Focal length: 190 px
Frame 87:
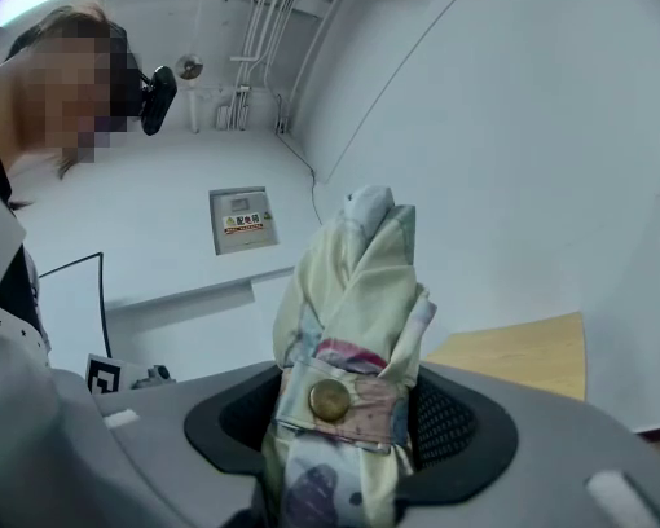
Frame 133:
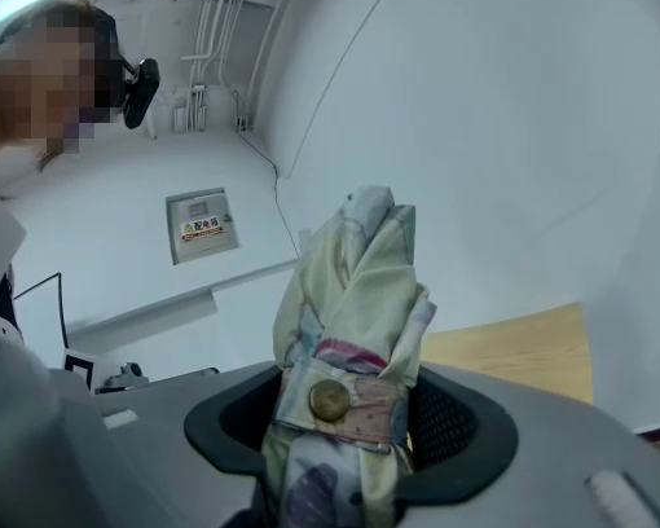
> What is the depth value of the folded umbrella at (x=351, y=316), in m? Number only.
0.072
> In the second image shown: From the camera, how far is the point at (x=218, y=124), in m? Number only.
1.575
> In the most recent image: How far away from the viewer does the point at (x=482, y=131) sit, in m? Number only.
0.412
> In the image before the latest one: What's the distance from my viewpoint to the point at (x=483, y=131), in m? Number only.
0.539
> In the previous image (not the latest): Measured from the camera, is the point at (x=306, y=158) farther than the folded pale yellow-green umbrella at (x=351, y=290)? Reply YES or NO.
YES
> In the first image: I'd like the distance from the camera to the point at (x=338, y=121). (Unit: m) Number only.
1.297
